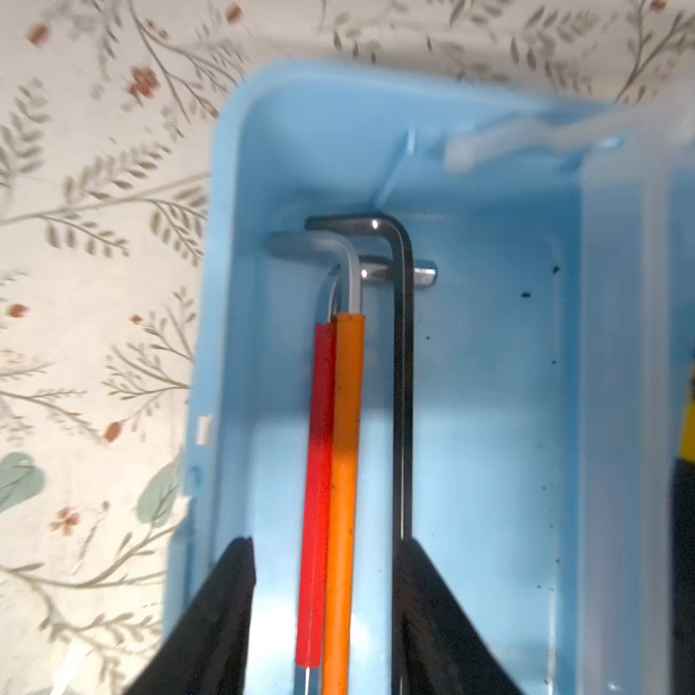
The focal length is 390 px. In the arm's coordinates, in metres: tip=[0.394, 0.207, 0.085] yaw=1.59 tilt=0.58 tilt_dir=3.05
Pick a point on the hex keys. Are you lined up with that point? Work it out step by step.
Hex keys: at (344, 421)
Going straight down, the gripper lands at: (310, 489)
Gap right in the picture ≈ 0.013 m
Gap up in the picture ≈ 0.026 m
Picture right, in the arm's axes = (cos(yaw), sin(yaw)) = (cos(1.59), sin(1.59)) = (-0.019, 1.000)
Picture up, in the arm's axes = (-sin(yaw), cos(yaw)) = (-1.000, -0.019)
Move = gap right × picture right + gap up × picture up = 0.013 × (-0.019, 1.000) + 0.026 × (-1.000, -0.019) = (-0.026, 0.013) m
New position = tip + move = (0.394, 0.207) + (-0.026, 0.013) = (0.368, 0.220) m
Length of the move = √((-0.026)² + 0.013²) = 0.029 m
Lined up (within 0.02 m)? 0.029 ≥ 0.02, so no
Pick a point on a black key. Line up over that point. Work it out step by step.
Black key: at (403, 391)
Going straight down, the gripper lands at: (310, 489)
Gap right in the picture ≈ 0.041 m
Gap up in the picture ≈ 0.037 m
Picture right, in the arm's axes = (cos(yaw), sin(yaw)) = (cos(1.59), sin(1.59)) = (-0.019, 1.000)
Picture up, in the arm's axes = (-sin(yaw), cos(yaw)) = (-1.000, -0.019)
Move = gap right × picture right + gap up × picture up = 0.041 × (-0.019, 1.000) + 0.037 × (-1.000, -0.019) = (-0.038, 0.040) m
New position = tip + move = (0.394, 0.207) + (-0.038, 0.040) = (0.356, 0.247) m
Length of the move = √((-0.038)² + 0.040²) = 0.055 m
Lined up before moving (within 0.02 m)? 0.055 ≥ 0.02, so no
